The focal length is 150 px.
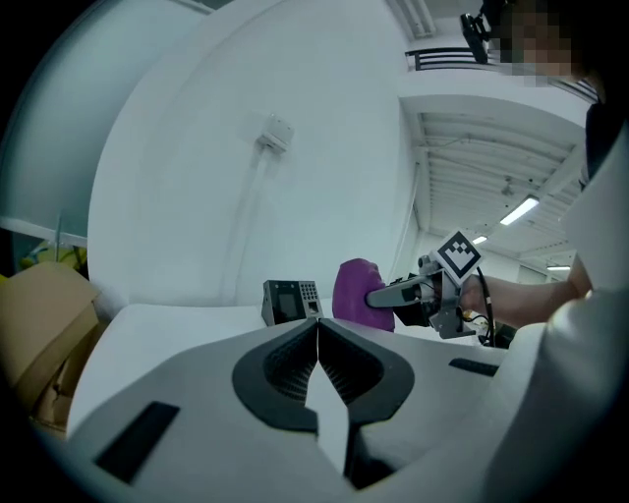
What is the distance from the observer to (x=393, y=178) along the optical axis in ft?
3.749

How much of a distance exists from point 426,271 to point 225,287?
48.3 centimetres

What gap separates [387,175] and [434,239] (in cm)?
431.0

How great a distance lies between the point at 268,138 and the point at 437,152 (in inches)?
100.78

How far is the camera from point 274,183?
0.418 m

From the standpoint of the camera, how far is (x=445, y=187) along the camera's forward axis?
2.264 metres

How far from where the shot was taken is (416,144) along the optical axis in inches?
57.39

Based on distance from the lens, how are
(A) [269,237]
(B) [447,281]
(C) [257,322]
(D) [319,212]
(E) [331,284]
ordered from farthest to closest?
(E) [331,284]
(D) [319,212]
(A) [269,237]
(C) [257,322]
(B) [447,281]

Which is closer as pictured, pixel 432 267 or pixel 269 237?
pixel 432 267

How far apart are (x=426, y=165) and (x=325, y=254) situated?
96.63 inches

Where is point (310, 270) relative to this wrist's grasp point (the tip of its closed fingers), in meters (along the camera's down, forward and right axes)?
(0.037, 0.528, -0.035)

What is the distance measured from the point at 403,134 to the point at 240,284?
182.0 cm

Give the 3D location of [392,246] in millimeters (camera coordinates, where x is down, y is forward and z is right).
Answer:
(-46, 1669, 917)

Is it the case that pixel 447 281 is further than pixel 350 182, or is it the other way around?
pixel 350 182

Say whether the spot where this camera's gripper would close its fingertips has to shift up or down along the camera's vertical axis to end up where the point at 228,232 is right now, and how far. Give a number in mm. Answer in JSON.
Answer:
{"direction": "up", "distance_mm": 100}

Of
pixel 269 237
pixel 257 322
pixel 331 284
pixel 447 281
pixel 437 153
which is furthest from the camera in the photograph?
pixel 437 153

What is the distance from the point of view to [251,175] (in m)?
0.361

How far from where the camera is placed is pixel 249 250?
0.415m

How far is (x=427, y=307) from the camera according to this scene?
20.5 cm

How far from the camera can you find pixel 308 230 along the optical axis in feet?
1.860

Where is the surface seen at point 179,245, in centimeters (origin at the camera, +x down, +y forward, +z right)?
(-1.1, 27.3, -31.8)

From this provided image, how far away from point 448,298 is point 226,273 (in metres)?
0.489

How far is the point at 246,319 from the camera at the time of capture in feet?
1.111

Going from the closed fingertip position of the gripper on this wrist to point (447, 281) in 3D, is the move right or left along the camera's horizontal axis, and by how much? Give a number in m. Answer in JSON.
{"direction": "right", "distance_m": 0.176}

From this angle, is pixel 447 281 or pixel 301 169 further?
pixel 301 169

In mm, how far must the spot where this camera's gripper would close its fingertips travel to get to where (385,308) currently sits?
177

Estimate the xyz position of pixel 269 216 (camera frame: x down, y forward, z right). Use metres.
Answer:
(-0.102, 0.438, -0.143)
